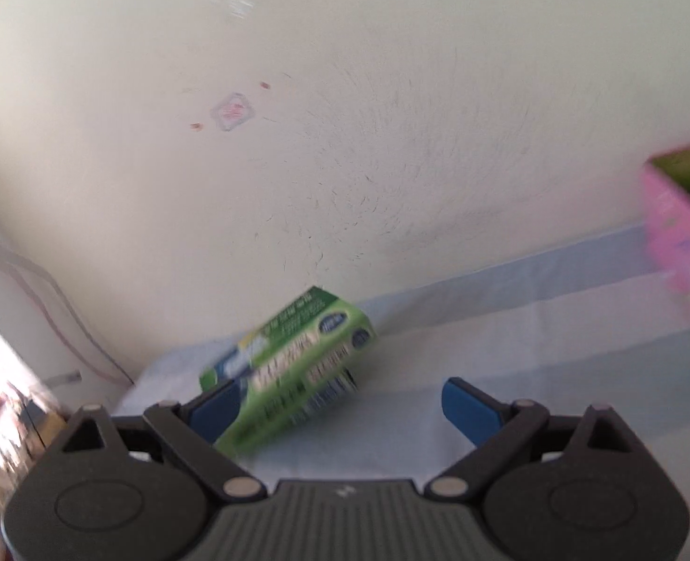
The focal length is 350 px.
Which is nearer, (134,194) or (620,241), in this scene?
(620,241)

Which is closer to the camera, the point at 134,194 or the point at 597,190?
the point at 597,190

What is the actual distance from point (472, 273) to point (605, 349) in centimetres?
13.5

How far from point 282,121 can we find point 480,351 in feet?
0.736

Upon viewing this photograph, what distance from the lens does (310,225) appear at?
311mm

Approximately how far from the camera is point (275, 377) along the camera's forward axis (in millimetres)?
199

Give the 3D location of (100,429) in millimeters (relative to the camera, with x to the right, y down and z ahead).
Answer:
(-61, 35, 64)

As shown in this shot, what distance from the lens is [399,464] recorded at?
16.9 centimetres

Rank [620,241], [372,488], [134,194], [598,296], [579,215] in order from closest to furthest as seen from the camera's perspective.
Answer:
[372,488], [598,296], [620,241], [579,215], [134,194]

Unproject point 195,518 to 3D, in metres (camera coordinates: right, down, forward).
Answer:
(-0.025, 0.038, 0.043)

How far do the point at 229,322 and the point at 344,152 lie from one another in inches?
10.43

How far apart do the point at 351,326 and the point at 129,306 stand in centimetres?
42.3

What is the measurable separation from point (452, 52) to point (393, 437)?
25.4 cm

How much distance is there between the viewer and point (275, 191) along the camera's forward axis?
0.296m

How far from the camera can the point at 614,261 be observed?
0.194m

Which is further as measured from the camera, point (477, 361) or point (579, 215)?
point (579, 215)

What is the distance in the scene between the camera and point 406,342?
0.812 ft

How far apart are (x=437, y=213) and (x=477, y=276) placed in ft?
0.199

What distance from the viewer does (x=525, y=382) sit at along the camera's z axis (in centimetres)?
16.9

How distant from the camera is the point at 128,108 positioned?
266 millimetres

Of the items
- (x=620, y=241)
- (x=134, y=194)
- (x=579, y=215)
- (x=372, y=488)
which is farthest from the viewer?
(x=134, y=194)

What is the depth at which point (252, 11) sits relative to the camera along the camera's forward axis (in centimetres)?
20.0

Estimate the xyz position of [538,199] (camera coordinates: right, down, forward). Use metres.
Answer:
(0.154, -0.067, 0.243)
